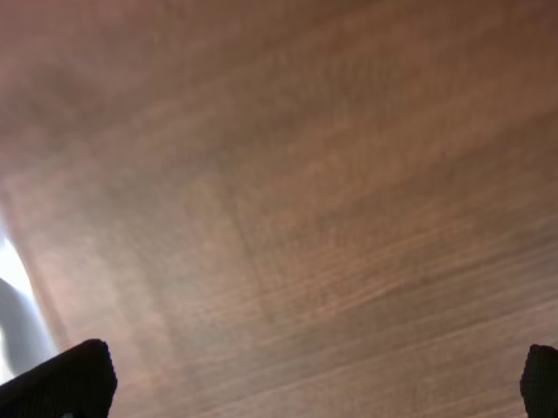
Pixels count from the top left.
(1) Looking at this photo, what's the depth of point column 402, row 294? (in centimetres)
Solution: Looking through the camera, point column 402, row 294 is about 21.4 centimetres away.
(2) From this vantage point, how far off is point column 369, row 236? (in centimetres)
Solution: The estimated depth of point column 369, row 236 from the camera is 21.7 centimetres.
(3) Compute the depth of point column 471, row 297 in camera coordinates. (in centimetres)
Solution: The depth of point column 471, row 297 is 20.5 centimetres.
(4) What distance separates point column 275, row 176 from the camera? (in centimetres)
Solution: The camera is separated from point column 275, row 176 by 22.9 centimetres.
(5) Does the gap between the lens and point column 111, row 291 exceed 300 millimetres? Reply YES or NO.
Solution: NO.
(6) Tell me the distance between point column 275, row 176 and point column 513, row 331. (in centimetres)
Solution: The distance from point column 275, row 176 to point column 513, row 331 is 14.5 centimetres.
